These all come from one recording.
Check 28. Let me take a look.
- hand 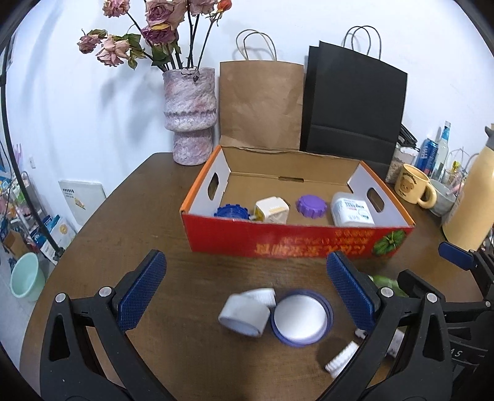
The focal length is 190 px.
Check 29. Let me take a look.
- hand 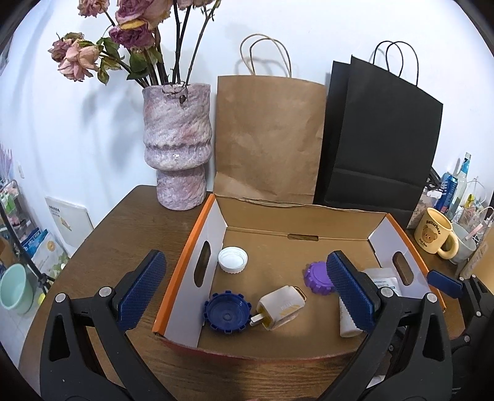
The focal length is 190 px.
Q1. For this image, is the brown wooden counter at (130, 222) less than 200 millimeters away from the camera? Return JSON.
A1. {"result": false}

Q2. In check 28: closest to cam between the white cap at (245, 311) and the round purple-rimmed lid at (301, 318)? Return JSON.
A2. {"result": "white cap"}

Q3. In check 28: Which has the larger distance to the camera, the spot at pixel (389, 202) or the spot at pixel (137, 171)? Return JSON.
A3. {"result": "spot at pixel (137, 171)"}

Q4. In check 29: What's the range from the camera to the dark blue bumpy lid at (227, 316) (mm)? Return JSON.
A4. {"result_mm": 185}

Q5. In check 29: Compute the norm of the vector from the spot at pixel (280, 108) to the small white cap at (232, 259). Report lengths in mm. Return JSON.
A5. {"result_mm": 258}

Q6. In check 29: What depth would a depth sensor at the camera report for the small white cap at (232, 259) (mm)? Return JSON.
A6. {"result_mm": 252}

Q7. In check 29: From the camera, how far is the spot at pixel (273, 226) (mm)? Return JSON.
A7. {"result_mm": 318}

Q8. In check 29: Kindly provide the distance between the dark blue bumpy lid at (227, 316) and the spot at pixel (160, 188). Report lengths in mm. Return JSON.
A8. {"result_mm": 270}

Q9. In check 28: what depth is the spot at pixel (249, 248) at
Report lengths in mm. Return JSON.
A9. {"result_mm": 227}

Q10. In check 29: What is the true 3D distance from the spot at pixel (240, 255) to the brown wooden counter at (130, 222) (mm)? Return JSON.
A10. {"result_mm": 224}

